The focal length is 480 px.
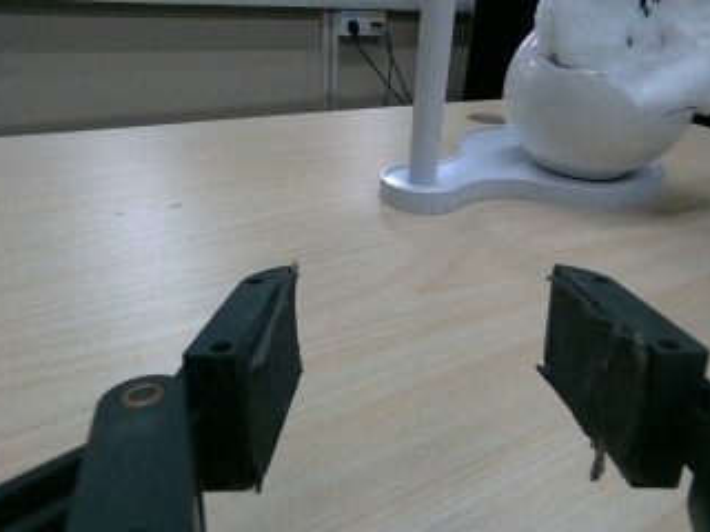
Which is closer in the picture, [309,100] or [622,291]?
[622,291]

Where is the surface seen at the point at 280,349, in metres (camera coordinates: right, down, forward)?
(-0.013, 0.015, 0.089)

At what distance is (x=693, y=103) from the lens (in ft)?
1.007

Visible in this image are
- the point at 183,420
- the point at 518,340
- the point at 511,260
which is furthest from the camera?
the point at 511,260

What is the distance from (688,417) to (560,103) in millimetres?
291

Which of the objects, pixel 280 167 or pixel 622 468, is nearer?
pixel 622 468

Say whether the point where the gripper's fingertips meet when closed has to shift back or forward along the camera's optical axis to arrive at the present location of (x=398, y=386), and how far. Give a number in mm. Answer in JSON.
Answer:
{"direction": "forward", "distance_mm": 72}

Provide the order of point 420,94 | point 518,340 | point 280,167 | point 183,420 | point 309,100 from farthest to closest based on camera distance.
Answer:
point 309,100 → point 280,167 → point 420,94 → point 518,340 → point 183,420

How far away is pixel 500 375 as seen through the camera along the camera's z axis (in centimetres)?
19.1

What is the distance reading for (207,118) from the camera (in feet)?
5.213

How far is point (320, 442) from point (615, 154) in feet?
0.930

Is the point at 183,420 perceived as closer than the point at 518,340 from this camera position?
Yes

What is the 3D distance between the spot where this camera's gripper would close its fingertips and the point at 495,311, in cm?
12.8

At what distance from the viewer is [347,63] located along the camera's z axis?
1.688 meters

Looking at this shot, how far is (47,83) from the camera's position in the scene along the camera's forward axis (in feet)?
4.450

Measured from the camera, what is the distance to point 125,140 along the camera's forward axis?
0.434 meters

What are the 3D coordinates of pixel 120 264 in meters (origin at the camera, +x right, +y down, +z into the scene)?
(-0.120, -0.001, 0.256)

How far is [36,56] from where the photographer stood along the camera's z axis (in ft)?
4.322

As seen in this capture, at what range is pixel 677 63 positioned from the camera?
312 mm

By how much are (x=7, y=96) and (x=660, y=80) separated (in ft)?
5.115

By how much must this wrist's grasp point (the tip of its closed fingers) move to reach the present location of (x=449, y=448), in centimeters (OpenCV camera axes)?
(1.5, 5.4, 4.8)

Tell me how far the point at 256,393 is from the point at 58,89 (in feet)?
5.277

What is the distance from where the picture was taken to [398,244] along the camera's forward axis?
283mm

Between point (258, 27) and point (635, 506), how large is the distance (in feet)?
5.401

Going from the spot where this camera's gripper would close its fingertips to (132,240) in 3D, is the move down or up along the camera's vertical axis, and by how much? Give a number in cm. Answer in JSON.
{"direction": "up", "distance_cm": 2.2}

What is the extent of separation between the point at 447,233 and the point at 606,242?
0.101 m

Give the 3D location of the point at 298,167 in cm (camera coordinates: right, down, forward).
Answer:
(-4.5, -7.9, 39.0)
